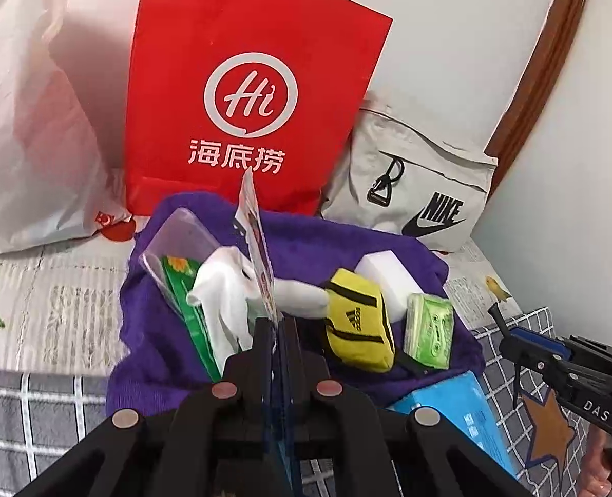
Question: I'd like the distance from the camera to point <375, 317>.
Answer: Approximately 30.9 cm.

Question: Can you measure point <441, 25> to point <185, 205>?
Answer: 49.3 cm or so.

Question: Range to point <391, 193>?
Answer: Depth: 38.9 cm.

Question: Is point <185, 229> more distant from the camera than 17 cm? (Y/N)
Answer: Y

